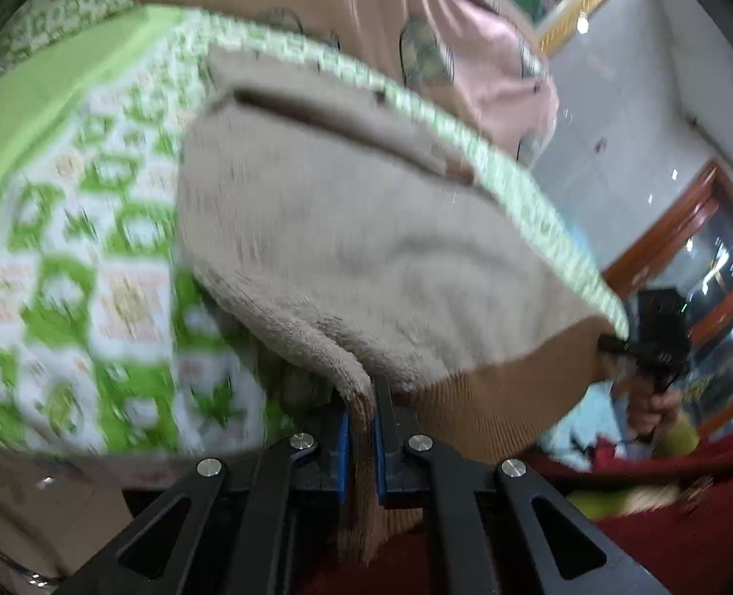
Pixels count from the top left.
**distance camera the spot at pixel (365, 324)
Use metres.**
0.172 m

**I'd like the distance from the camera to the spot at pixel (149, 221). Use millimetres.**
135 mm

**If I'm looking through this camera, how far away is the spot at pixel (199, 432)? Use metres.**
0.113 m

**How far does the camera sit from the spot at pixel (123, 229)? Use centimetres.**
12.3 cm

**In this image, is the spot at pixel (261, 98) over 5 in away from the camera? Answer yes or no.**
yes

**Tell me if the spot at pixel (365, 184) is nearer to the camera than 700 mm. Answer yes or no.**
yes

